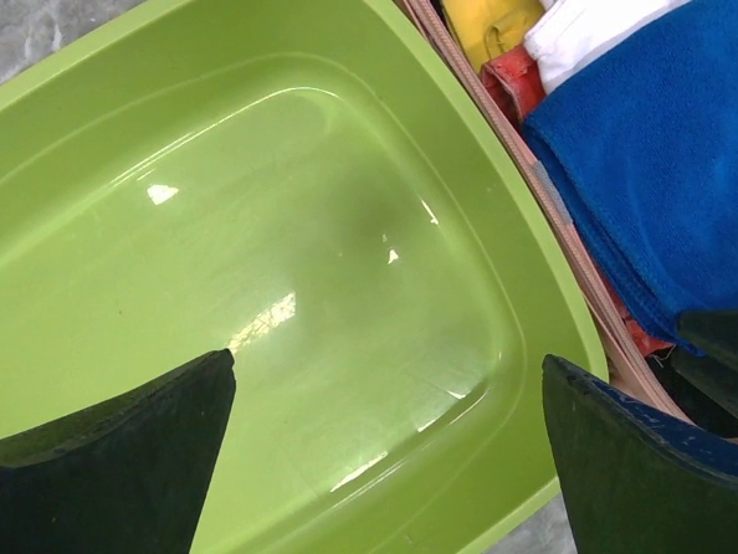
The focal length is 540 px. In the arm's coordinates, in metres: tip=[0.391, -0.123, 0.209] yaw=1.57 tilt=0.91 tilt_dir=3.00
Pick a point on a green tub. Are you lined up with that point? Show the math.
Green tub: at (31, 111)
Where the gripper would land if it went straight down: (347, 333)
Error right in the picture ≈ -0.137 m
Error up in the picture ≈ 0.096 m
Picture right, in the arm's axes = (cos(yaw), sin(yaw)) = (cos(1.57), sin(1.57)) = (0.001, 1.000)
Picture up, in the arm's axes = (-sin(yaw), cos(yaw)) = (-1.000, 0.001)
Move = error right × picture right + error up × picture up = -0.137 × (0.001, 1.000) + 0.096 × (-1.000, 0.001) = (-0.096, -0.137) m
Goal = tip + move = (0.391, -0.123) + (-0.096, -0.137) = (0.295, -0.260) m
Length of the move = √((-0.096)² + (-0.137)²) = 0.167 m
Lined up (within 0.02 m)? 0.167 ≥ 0.02, so no
